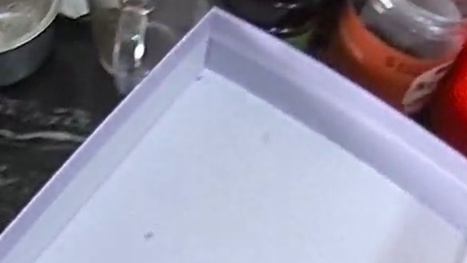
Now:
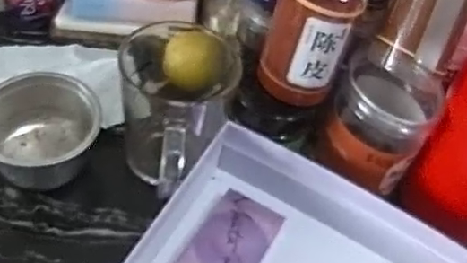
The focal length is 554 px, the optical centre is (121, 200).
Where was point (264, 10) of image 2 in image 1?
out of view
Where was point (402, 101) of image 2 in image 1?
out of view
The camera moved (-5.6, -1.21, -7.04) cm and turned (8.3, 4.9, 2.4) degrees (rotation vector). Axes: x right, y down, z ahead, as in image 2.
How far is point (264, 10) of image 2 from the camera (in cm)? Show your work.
Same point in image 1: out of view, so can't triangulate
Estimated depth ≈ 40.4 cm
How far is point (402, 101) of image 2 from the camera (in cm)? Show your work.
Same point in image 1: out of view, so can't triangulate
Estimated depth ≈ 34.9 cm
